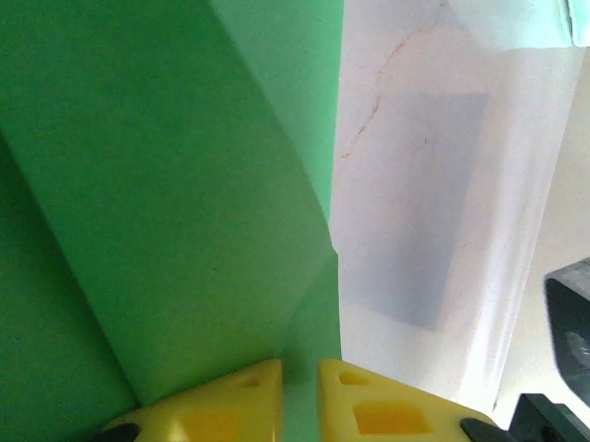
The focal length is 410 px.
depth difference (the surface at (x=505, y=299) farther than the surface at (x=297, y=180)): 35.5 cm
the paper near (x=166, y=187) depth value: 6.4 cm
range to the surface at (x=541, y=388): 61.5 cm
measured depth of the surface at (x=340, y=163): 10.5 cm
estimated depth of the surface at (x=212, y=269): 7.5 cm
